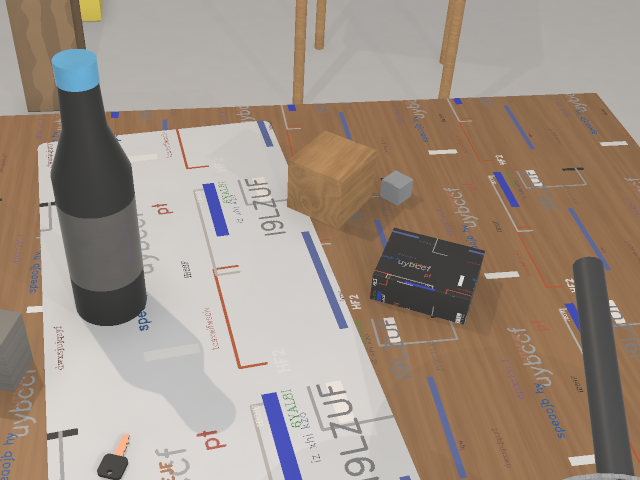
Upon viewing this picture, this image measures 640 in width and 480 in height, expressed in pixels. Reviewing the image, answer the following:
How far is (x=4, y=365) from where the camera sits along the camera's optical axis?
2.030 feet

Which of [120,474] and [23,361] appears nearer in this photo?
[120,474]

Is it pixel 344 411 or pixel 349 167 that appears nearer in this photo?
pixel 344 411

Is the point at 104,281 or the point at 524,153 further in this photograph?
the point at 524,153

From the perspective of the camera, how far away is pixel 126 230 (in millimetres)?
645

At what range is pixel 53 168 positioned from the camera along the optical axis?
0.614 m

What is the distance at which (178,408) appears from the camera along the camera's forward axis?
2.076ft

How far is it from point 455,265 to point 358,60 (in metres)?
1.831

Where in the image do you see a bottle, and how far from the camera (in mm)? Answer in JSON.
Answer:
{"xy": [95, 199], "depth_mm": 610}

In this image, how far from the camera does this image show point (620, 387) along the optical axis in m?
0.536

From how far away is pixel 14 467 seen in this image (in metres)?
0.587

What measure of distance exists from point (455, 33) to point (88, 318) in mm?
1527

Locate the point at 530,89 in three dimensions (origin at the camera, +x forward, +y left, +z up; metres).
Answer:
(2.393, -0.607, 0.434)

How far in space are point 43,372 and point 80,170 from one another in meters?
0.170

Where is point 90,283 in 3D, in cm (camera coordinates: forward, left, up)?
(66.3, 18.3, -3.5)

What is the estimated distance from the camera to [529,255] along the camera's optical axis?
794mm

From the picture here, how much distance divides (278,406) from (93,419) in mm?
139

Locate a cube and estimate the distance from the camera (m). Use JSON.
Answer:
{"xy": [396, 187], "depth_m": 0.831}

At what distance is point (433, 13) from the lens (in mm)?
2753
